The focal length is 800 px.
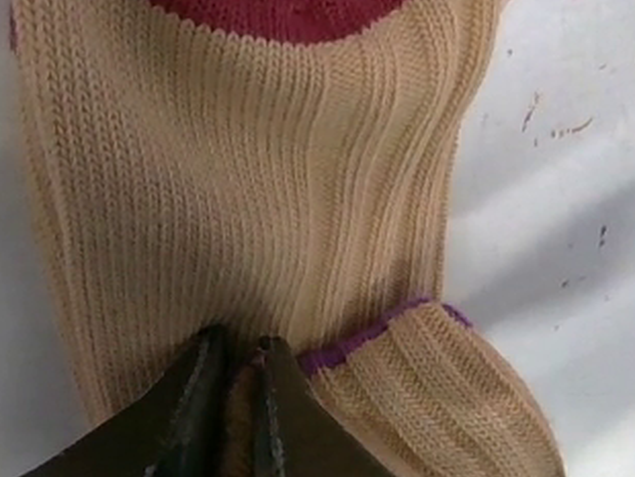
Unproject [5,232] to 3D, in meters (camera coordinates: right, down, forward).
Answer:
(-0.048, -0.001, 0.121)

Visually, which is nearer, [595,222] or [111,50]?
[111,50]

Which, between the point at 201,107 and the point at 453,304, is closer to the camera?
the point at 201,107

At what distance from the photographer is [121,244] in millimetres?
121

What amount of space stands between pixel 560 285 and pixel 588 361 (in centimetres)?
3.6

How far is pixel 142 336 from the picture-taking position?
131 millimetres

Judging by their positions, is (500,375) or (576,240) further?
(576,240)

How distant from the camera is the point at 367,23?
0.122 metres

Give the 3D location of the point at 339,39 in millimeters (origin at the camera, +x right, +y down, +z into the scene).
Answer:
(3, -30, 121)

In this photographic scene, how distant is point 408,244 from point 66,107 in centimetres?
7.3

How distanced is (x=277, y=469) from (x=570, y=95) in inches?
5.12

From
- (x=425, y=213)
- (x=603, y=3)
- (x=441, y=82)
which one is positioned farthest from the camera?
(x=603, y=3)

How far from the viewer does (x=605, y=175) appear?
204 millimetres

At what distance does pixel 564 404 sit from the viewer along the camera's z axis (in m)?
0.238

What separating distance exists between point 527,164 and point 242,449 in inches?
3.93

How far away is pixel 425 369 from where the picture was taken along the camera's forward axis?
0.499 feet

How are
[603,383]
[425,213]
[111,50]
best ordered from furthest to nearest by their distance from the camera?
1. [603,383]
2. [425,213]
3. [111,50]

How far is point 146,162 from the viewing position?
0.116m

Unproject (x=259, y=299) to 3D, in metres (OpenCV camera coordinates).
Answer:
(-0.010, 0.011, 0.138)

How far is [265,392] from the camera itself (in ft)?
0.364

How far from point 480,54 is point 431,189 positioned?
0.027 meters

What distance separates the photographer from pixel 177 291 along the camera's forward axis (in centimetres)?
13.0

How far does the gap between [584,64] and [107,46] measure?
118 millimetres
